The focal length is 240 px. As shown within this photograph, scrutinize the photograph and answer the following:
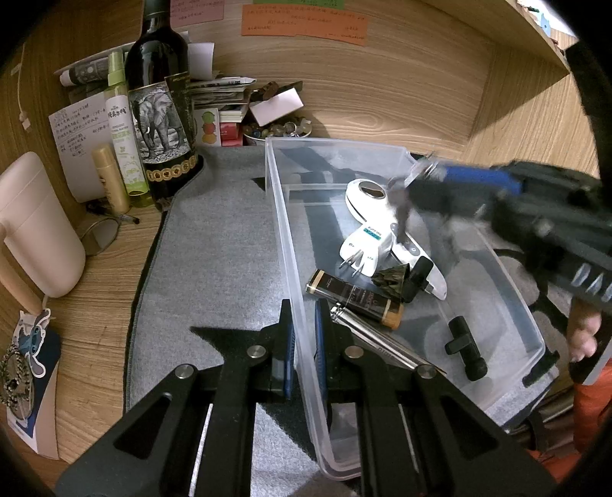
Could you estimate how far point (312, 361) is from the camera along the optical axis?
0.091m

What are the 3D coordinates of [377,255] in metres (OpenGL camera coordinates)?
(0.056, -0.007, -0.181)

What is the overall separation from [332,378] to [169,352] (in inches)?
5.32

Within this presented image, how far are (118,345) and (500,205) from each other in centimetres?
26.7

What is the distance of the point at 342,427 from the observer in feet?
0.391

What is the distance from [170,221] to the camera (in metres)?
0.217

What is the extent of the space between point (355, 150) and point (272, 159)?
0.099 metres

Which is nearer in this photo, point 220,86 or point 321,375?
point 321,375

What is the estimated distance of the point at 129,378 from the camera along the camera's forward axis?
0.388ft

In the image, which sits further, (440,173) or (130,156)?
(130,156)

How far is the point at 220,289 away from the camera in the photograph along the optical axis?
18.2 cm

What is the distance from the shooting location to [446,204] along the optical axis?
0.093 meters

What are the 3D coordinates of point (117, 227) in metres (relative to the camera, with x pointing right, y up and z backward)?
(-0.244, 0.026, -0.232)

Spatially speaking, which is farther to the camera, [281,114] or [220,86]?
[281,114]

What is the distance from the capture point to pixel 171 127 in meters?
0.184

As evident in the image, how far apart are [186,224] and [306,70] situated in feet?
1.034

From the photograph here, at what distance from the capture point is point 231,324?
0.535ft

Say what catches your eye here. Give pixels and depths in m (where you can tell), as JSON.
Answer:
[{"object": "wine bottle", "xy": [160, 107], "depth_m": 0.161}, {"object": "silver pen", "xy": [378, 338], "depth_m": 0.152}, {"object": "clear plastic bin", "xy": [290, 236]}, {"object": "brown tube", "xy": [355, 298], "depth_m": 0.174}, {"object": "grey mat", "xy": [214, 249], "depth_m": 0.210}, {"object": "white plug adapter", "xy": [363, 249], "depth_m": 0.184}]
